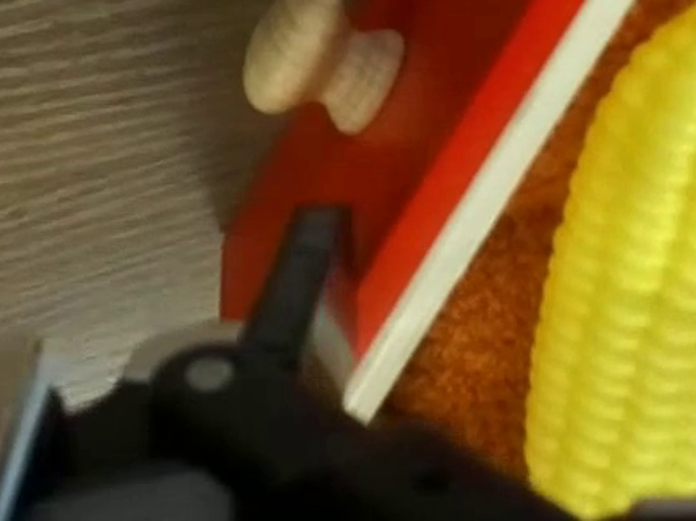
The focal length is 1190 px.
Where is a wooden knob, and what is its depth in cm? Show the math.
Location: (326, 63)
Edge pixels: (256, 26), (387, 91)
Apparent span = √((387 - 256)² + (91 - 26)²) = 146 px
Actual span ≈ 2.7 cm
Distance = focal length · actual span / apparent span = 1190 · 2.7 / 146 = 22.0 cm
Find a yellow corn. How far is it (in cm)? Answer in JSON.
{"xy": [672, 241], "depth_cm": 20.5}
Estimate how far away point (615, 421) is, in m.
0.218
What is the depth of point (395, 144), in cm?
20.6
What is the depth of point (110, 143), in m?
0.259
